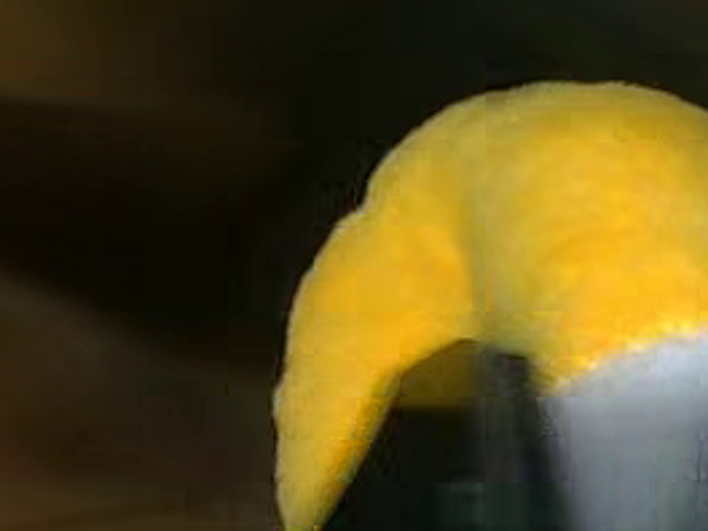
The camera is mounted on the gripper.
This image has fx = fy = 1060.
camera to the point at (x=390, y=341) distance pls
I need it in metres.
0.093 m or so.

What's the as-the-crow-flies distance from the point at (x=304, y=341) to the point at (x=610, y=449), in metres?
Close to 0.049 m.

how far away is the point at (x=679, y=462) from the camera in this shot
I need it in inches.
It's 2.5 in away.

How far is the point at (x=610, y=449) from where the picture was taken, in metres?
Approximately 0.066 m.

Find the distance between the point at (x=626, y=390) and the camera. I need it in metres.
Maybe 0.068 m.

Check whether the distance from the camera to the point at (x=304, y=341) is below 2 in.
No.

